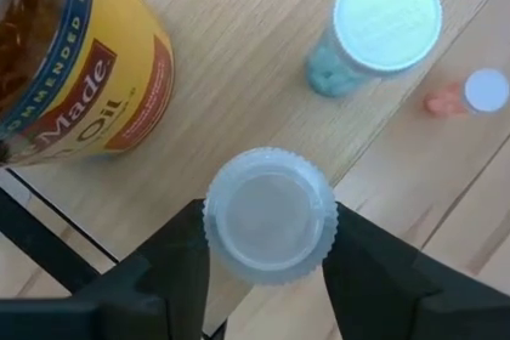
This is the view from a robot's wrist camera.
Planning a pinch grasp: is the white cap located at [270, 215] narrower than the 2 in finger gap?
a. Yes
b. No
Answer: a
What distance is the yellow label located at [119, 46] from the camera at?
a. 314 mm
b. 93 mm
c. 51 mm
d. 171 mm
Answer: b
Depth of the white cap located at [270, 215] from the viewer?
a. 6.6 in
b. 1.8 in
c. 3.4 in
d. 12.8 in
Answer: c
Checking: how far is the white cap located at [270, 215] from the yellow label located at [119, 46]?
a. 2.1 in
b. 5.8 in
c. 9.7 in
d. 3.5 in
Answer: a
